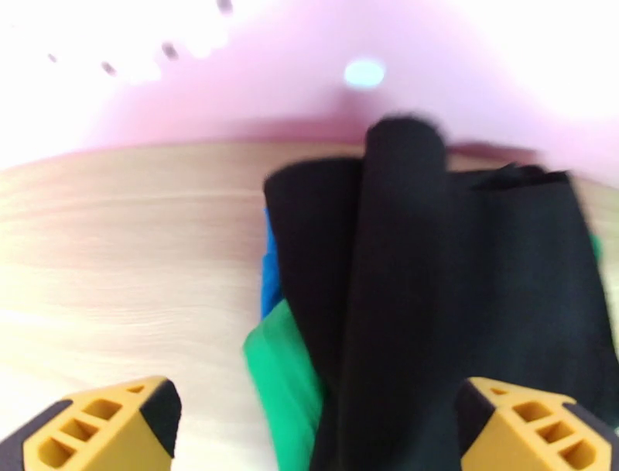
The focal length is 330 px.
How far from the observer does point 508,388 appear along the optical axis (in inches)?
3.09

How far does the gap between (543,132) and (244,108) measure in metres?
0.219

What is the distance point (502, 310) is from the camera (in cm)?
14.1

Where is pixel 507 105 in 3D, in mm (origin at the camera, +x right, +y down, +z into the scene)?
(128, -90, 170)

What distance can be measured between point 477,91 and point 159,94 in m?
0.197

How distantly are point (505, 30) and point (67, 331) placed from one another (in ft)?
1.091

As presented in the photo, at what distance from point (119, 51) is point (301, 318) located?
0.171 meters

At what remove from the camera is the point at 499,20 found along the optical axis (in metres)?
0.110

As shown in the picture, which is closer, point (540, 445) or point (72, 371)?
point (540, 445)

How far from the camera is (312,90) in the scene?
0.580 ft

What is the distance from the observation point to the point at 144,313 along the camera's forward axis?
18.2cm

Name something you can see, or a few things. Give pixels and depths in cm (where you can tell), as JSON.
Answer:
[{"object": "black garment", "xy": [433, 294]}, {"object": "green garment", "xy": [282, 372], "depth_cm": 12.6}, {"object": "blue T-shirt", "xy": [268, 271]}]

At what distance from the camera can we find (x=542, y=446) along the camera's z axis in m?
0.046

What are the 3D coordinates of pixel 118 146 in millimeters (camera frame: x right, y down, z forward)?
(-156, -76, 214)

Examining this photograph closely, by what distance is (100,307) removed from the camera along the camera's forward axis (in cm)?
18.1

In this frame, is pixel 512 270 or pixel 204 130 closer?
pixel 512 270

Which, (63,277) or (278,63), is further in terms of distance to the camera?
(63,277)

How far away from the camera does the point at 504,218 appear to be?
0.153 m
